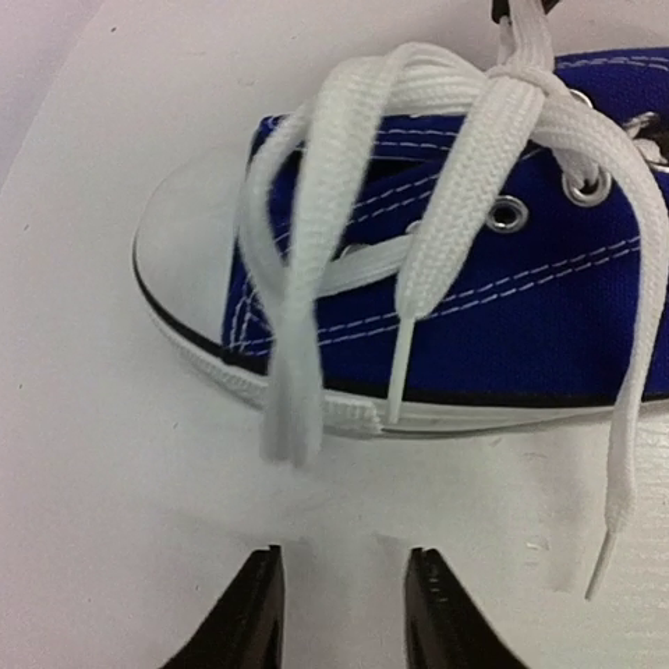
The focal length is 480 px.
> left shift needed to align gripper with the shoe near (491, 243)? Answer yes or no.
no
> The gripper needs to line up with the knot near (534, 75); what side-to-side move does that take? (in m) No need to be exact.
0.03 m right
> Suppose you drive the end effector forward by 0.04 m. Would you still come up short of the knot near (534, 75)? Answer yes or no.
no
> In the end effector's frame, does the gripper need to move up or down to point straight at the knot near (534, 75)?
up
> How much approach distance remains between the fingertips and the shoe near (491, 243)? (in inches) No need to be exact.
about 1 in
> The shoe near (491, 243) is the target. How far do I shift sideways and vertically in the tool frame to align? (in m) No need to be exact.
0.03 m right / 0.06 m up
